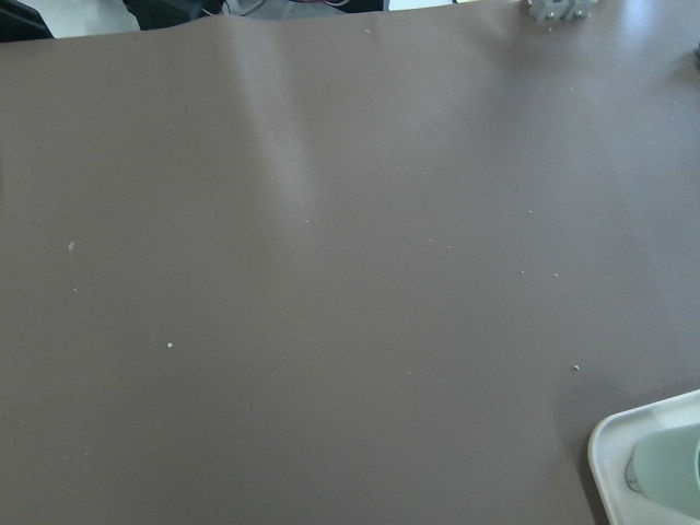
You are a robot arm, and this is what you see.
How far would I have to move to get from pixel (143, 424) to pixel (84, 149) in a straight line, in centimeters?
23.8
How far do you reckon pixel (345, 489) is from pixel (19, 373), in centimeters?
25.8
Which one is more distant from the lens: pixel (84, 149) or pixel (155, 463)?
pixel (84, 149)
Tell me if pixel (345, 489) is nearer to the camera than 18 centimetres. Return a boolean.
false
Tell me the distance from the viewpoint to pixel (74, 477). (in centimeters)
36.2
